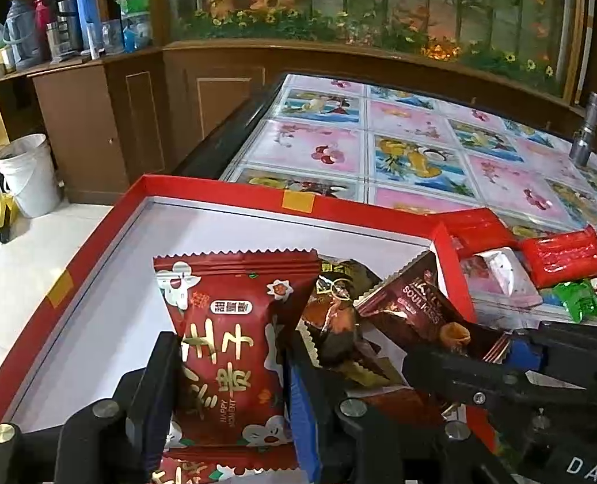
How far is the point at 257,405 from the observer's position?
3.74 inches

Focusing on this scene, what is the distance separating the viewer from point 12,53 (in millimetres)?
1069

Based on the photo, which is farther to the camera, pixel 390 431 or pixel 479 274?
pixel 479 274

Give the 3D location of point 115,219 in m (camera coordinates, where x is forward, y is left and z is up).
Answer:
(0.245, 0.139, 0.018)

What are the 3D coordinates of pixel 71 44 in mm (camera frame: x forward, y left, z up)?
(1181, 977, 925)

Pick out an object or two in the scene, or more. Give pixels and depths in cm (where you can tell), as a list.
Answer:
- metal cylinder (585, 142)
- red-rimmed white tray (292, 203): 28.8 cm

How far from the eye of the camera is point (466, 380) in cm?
11.6

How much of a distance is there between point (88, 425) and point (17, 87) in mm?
2085

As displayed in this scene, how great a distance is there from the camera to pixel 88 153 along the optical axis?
1.381 m

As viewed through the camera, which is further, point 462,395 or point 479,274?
point 479,274

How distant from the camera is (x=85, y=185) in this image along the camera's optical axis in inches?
58.79

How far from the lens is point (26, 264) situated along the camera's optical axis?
1.221 m

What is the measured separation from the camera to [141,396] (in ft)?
0.248

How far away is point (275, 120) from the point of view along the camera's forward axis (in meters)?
0.499

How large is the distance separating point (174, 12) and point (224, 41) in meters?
0.278

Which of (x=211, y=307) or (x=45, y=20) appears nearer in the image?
(x=211, y=307)

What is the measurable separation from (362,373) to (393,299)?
0.137 ft

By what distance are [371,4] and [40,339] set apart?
1472 mm
